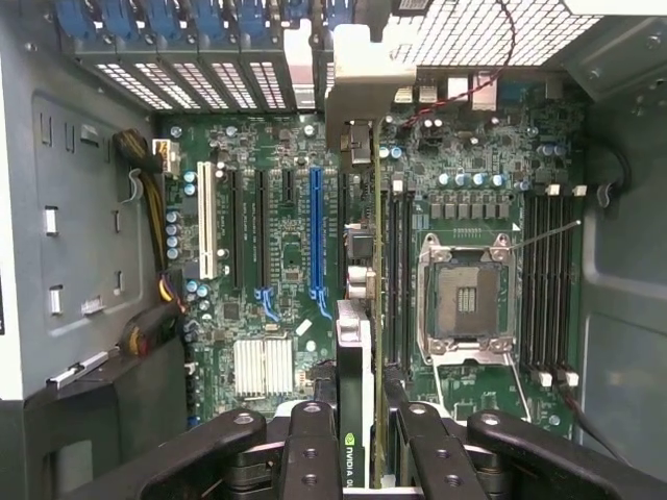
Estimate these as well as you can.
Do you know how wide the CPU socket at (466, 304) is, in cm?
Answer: roughly 7.7 centimeters
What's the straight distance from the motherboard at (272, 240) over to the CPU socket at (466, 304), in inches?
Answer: roughly 6.2 inches
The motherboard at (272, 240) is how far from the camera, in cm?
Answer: roughly 31.5 centimeters
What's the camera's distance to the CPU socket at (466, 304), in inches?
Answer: roughly 12.6 inches
